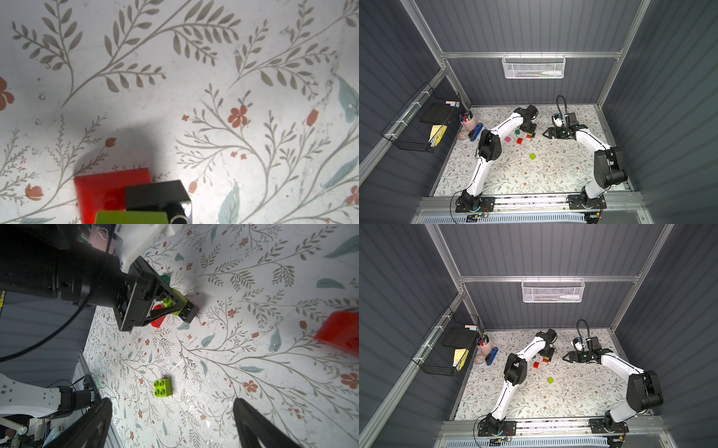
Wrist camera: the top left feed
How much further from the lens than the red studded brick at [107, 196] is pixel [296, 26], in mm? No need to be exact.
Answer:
23 mm
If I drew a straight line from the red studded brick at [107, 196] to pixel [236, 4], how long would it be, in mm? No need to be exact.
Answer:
125 mm
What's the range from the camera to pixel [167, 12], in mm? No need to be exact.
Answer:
122 mm
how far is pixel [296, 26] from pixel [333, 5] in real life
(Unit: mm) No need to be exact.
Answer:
22 mm
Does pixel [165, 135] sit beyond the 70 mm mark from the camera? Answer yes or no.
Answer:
yes
